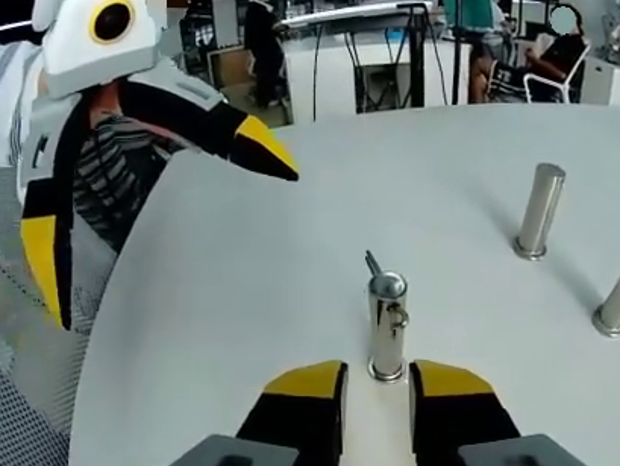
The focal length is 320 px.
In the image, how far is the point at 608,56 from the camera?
2.280 m

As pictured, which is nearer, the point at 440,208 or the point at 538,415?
the point at 538,415

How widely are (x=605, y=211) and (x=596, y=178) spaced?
2.92 inches

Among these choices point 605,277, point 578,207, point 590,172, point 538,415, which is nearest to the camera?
point 538,415

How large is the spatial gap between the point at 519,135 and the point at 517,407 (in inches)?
14.45

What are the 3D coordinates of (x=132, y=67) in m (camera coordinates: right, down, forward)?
(-0.114, -0.098, 0.157)

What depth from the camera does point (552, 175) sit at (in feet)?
0.477

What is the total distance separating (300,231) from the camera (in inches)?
9.65

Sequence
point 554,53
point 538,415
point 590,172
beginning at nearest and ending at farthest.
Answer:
point 538,415 → point 590,172 → point 554,53

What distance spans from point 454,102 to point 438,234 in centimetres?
182.0

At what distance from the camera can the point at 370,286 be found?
0.108 metres

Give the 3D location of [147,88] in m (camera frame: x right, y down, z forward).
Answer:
(-0.105, -0.087, 0.169)

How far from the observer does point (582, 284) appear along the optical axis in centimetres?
15.0

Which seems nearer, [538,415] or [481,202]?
[538,415]

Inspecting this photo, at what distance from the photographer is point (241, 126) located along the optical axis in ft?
0.597

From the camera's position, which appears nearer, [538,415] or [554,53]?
[538,415]

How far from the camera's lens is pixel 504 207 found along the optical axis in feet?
0.752

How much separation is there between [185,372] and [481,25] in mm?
1864

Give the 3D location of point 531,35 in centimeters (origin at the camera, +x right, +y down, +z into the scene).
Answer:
(348.4, -326.5, 357.7)

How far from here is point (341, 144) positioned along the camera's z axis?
37.2 centimetres

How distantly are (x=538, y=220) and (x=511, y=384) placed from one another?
4.14 inches

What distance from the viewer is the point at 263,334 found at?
0.172 m

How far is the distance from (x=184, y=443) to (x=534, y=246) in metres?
0.236
